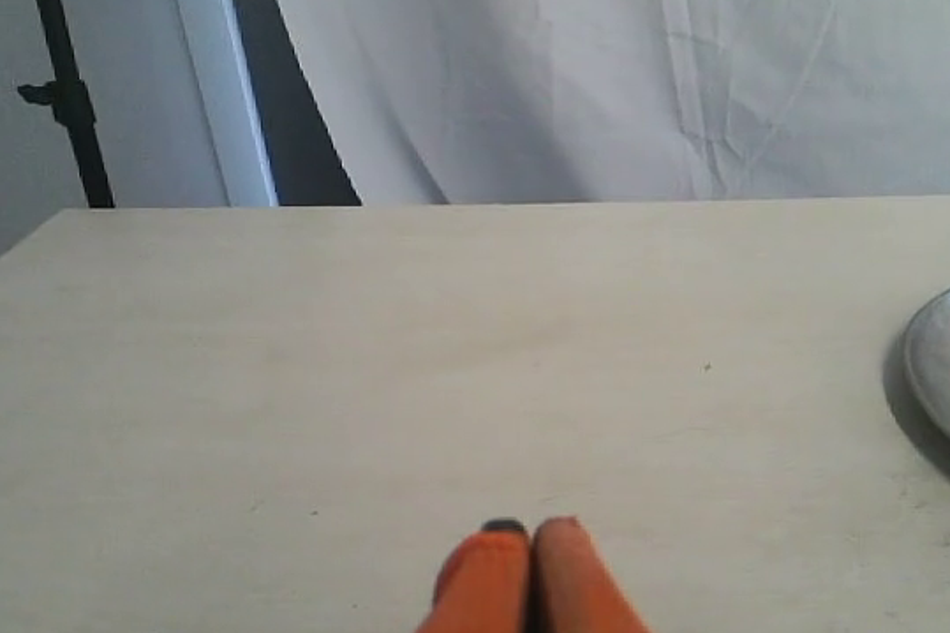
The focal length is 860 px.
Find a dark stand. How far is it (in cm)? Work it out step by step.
Pixel: (71, 90)
Opposite edges: (26, 100), (83, 84)
Size in pixels = √((83 - 26)² + (100 - 84)²) = 59 px
True size ≈ 4.4 cm
Distance from the camera = focal length · true size / size in pixels = 860 · 4.4 / 59 = 64.1 cm
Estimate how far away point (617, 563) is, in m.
0.350
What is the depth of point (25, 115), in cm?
84.1
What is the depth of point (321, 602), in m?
0.337
